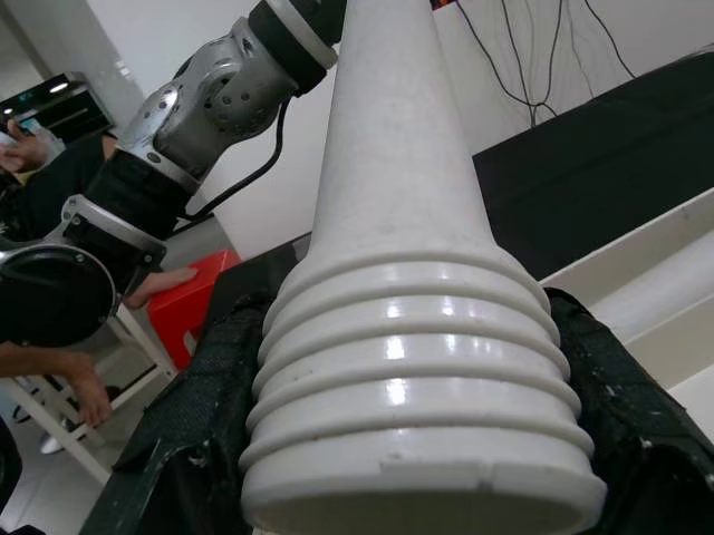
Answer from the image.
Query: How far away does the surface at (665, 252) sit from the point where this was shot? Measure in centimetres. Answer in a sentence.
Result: Looking through the camera, the surface at (665, 252) is about 21.4 centimetres away.
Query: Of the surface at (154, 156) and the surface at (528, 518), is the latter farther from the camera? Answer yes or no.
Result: no
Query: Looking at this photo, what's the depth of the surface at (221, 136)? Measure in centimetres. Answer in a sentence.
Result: The camera sees the surface at (221, 136) at a depth of 30.3 centimetres.
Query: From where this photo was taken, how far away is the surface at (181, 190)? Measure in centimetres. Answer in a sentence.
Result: From the viewpoint of this photo, the surface at (181, 190) is 30.7 centimetres away.
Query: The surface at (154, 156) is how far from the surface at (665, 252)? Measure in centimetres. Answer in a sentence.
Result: The Euclidean distance from the surface at (665, 252) to the surface at (154, 156) measures 29.2 centimetres.
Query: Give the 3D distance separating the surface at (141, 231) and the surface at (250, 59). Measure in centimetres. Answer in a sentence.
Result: The Euclidean distance from the surface at (141, 231) to the surface at (250, 59) measures 12.9 centimetres.
